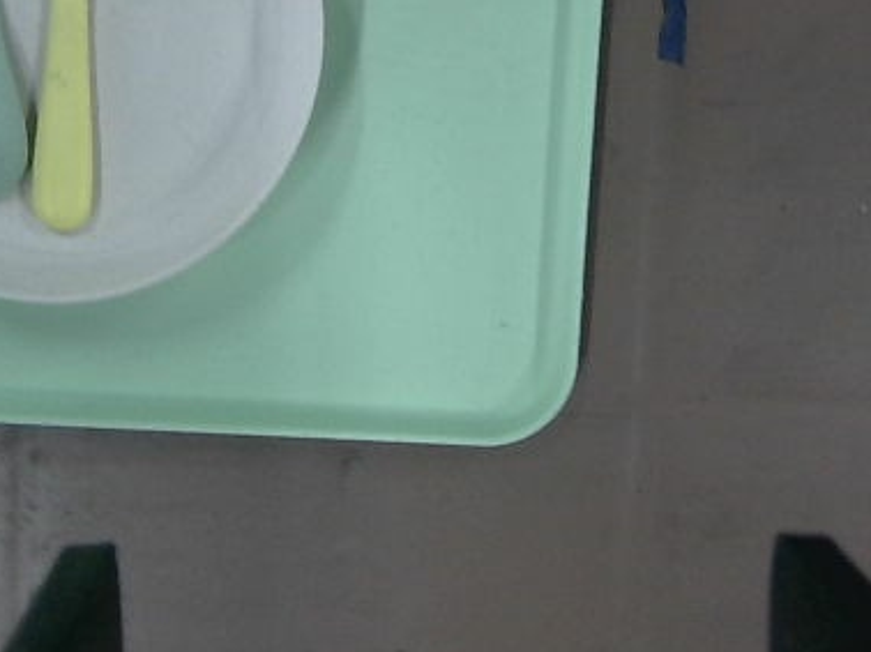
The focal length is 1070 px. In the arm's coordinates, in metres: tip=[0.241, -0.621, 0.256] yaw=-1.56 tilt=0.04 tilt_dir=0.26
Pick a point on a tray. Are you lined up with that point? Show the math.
Tray: pixel (397, 296)
Spot straight below the gripper: (400, 294)
Offset right in the picture ~ -0.001 m
Offset up in the picture ~ -0.001 m
Picture right, in the arm's axes = (cos(yaw), sin(yaw)) = (cos(-1.56), sin(-1.56)) = (0.011, -1.000)
Picture up, in the arm's axes = (-sin(yaw), cos(yaw)) = (1.000, 0.011)
Move = offset right * picture right + offset up * picture up = -0.001 * (0.011, -1.000) + (-0.001) * (1.000, 0.011) = (-0.001, 0.001) m
Target = tip + move = (0.241, -0.621) + (-0.001, 0.001) = (0.240, -0.620) m
Distance to move = sqrt((-0.001)**2 + 0.001**2) = 0.001 m
Lined up (within 0.02 m)? 0.001 < 0.02, so yes
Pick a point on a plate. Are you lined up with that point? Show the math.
Plate: pixel (208, 5)
Spot straight below the gripper: (400, 294)
Offset right in the picture ~ -0.071 m
Offset up in the picture ~ 0.112 m
Picture right, in the arm's axes = (cos(yaw), sin(yaw)) = (cos(-1.56), sin(-1.56)) = (0.011, -1.000)
Picture up, in the arm's axes = (-sin(yaw), cos(yaw)) = (1.000, 0.011)
Move = offset right * picture right + offset up * picture up = -0.071 * (0.011, -1.000) + 0.112 * (1.000, 0.011) = (0.111, 0.072) m
Target = tip + move = (0.241, -0.621) + (0.111, 0.072) = (0.352, -0.549) m
Distance to move = sqrt(0.111**2 + 0.072**2) = 0.132 m
Lined up (within 0.02 m)? 0.132 >= 0.02, so no
